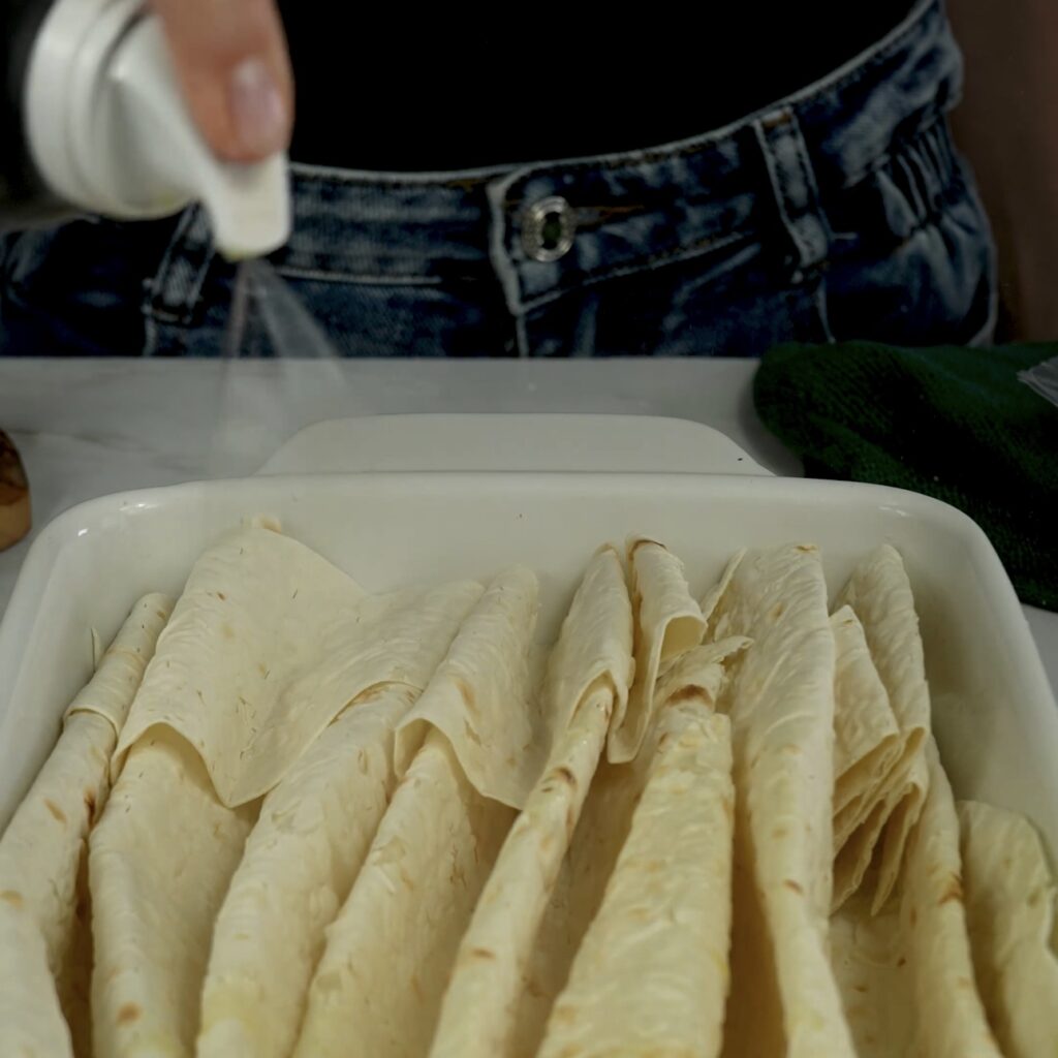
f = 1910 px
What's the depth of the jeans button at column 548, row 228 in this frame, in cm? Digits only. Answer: 62.1
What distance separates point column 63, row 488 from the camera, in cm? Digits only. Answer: 59.5
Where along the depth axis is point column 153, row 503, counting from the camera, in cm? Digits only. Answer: 52.2
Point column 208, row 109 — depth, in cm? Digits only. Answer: 37.3
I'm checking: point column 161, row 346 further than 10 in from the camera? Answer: yes
